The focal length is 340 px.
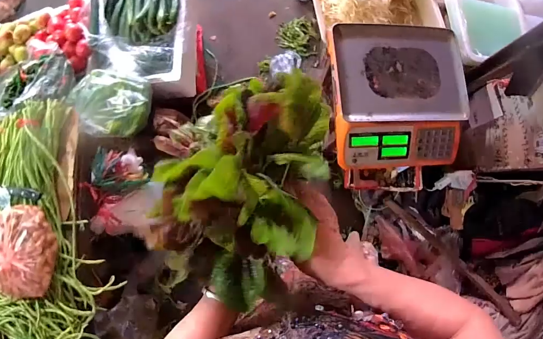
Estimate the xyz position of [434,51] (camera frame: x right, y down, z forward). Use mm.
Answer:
(404, -280, 708)

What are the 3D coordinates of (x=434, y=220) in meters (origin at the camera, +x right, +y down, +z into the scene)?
(0.572, 0.172, 1.053)

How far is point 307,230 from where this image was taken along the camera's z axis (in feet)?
1.096

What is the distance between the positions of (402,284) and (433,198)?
2.498ft

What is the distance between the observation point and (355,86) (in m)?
0.719

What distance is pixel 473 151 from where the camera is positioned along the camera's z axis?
2.934 feet

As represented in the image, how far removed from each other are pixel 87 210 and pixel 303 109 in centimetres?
58.5

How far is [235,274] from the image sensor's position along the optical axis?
0.381 metres

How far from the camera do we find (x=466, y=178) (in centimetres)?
86.9

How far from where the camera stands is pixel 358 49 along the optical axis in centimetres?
71.1

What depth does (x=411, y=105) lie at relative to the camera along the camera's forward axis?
724 millimetres

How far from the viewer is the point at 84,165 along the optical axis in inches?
27.57

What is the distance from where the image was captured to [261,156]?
15.87 inches

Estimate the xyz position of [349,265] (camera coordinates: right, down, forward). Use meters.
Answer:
(0.100, 0.119, 0.398)
